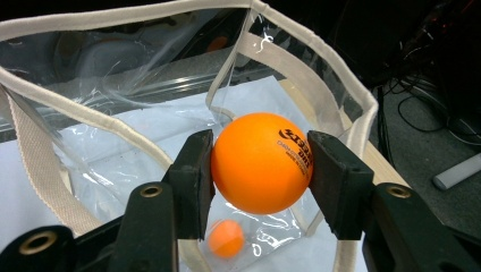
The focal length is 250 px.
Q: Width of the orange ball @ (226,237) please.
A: About 37mm.
